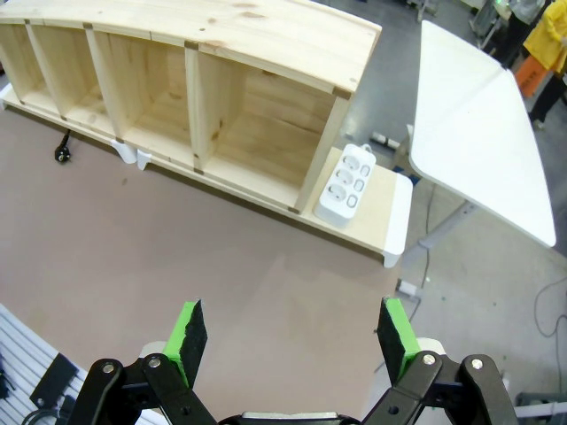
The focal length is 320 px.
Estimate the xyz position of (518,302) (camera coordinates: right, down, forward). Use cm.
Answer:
(157.8, 55.6, 169.2)

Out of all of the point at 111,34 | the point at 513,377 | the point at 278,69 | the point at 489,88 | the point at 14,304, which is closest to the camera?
the point at 278,69

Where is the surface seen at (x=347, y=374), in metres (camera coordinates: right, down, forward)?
(0.111, 0.270, 0.506)

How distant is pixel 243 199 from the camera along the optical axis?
63.1 cm

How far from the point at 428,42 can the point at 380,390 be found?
1651 millimetres

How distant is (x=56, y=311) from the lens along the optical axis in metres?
0.46

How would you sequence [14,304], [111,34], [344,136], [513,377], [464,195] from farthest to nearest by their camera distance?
[344,136] → [513,377] → [464,195] → [14,304] → [111,34]

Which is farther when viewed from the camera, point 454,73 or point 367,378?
point 454,73

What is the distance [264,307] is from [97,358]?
0.31 m

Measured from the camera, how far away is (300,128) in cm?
64.5

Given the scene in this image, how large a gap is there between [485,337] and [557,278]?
1.09 meters

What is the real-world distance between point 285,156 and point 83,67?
51.0 cm

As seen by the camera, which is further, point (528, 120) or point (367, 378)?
point (528, 120)

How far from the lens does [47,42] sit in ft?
1.38

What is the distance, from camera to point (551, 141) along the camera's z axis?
287.1cm

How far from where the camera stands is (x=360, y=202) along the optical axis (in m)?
0.61

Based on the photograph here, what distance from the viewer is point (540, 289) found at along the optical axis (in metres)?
1.78

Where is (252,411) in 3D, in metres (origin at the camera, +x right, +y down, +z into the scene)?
(-0.050, 0.309, 0.451)

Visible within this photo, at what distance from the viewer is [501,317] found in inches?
63.62

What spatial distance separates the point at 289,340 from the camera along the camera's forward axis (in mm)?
521

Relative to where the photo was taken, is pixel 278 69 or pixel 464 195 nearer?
pixel 278 69

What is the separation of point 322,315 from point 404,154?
5.212ft

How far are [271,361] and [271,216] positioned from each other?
27.4 cm
